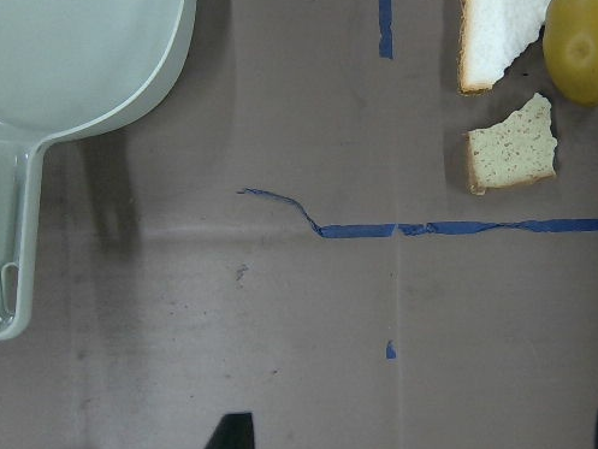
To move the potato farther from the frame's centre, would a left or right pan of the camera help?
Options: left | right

left

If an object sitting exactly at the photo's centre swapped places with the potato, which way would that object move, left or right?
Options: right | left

right

